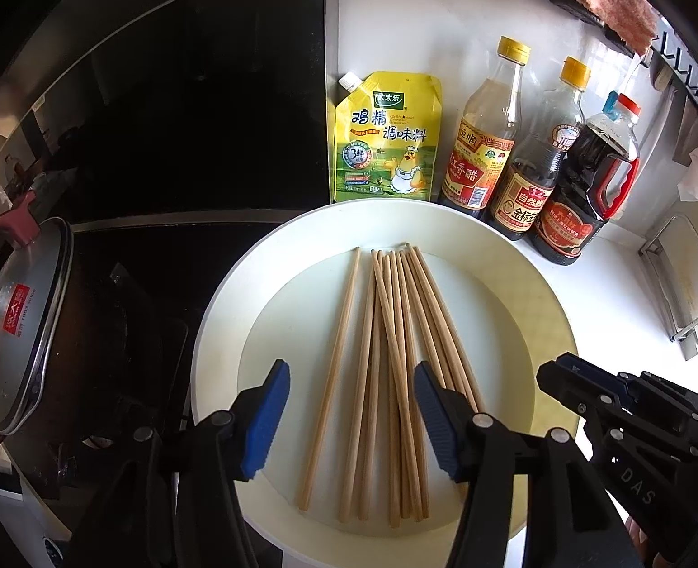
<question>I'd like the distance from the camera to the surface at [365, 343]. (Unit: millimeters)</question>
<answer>~219mm</answer>
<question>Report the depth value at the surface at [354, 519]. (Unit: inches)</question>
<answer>~5.7in</answer>
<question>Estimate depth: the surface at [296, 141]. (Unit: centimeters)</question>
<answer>~25.2cm</answer>
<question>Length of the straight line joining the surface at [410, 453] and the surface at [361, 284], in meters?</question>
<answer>~0.151m</answer>
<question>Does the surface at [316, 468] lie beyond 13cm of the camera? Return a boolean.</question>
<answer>true</answer>
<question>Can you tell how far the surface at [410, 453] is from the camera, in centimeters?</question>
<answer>~17.1cm</answer>
